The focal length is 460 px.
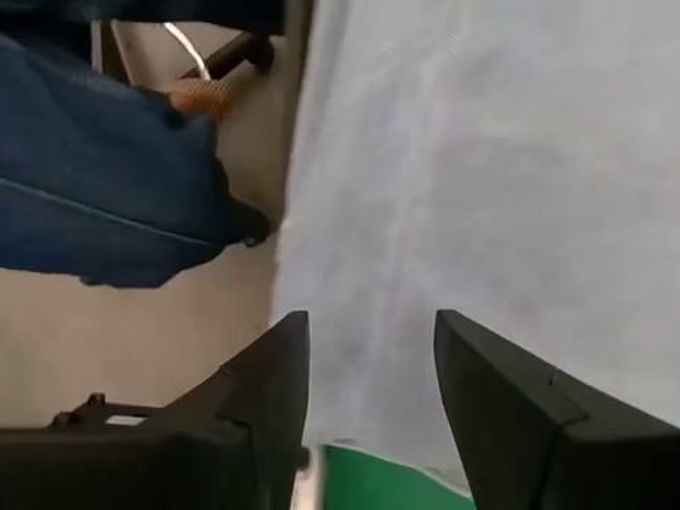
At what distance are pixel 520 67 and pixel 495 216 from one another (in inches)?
2.05

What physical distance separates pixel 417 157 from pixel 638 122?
0.248ft

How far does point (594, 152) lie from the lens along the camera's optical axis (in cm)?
15.8

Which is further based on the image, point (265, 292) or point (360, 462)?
point (265, 292)

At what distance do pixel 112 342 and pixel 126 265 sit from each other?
0.811 meters

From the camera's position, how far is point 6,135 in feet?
1.068

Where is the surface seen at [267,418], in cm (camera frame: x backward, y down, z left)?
(-6.3, 2.3, 1.0)

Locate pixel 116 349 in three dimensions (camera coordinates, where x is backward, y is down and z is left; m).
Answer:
(-1.066, 0.222, 0.525)

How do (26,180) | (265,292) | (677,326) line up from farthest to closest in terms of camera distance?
(265,292) > (26,180) > (677,326)

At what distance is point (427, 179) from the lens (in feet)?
0.535

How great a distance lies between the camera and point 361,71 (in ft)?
0.528

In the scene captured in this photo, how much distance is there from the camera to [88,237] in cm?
34.8

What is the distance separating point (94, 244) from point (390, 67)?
289mm

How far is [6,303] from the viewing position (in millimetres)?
1088

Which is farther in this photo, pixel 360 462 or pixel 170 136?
pixel 170 136

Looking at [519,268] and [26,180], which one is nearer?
[519,268]

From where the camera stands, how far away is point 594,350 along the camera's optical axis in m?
0.162

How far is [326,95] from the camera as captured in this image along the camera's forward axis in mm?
163

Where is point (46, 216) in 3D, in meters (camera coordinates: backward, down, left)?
(-0.336, -0.029, 0.219)

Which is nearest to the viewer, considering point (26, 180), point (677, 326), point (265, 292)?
point (677, 326)

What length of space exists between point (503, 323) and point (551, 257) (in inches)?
1.13

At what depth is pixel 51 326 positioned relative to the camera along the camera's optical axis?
108.0cm

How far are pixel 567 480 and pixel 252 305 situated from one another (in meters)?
0.989
